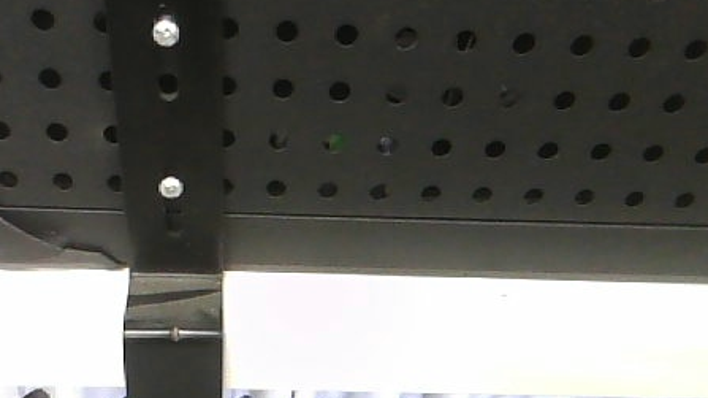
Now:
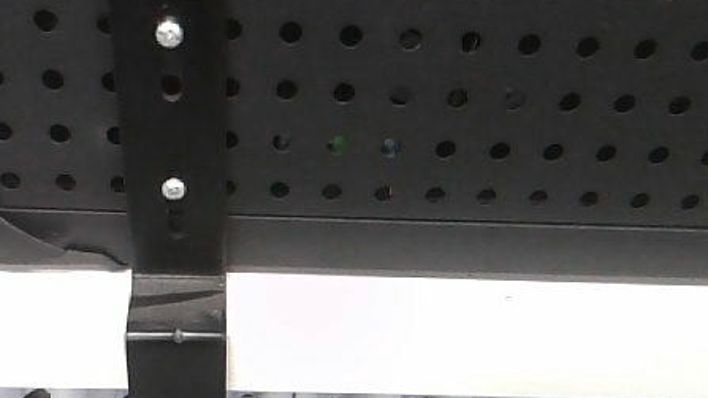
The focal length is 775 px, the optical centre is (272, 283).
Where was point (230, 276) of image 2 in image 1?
[227, 275]
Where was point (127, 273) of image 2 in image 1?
[125, 272]
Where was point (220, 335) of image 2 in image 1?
[217, 333]
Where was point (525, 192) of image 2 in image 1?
[520, 190]
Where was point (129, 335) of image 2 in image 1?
[126, 333]
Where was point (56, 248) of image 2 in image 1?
[53, 246]
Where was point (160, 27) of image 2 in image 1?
[157, 26]
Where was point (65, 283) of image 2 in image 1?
[63, 281]
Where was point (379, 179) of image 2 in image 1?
[375, 178]
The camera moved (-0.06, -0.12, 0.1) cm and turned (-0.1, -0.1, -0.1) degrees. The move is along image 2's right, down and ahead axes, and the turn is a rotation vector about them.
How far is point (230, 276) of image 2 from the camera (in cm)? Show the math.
In image 1: (227, 275)
Lens distortion: small
Without the rotation = (227, 275) rotated by (0.1, 0.1, 0.1) degrees = (228, 274)
Disparity in x = 228 - 230 = -2 px, too small to triangulate
Depth by eye ≈ 26.7 cm
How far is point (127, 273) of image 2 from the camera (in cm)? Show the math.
In image 1: (125, 272)
Lens distortion: small
Without the rotation = (125, 272) rotated by (0.1, 0.1, 0.1) degrees = (126, 270)
Disparity in y = 270 - 273 = -3 px, too small to triangulate
Depth by eye ≈ 26.7 cm
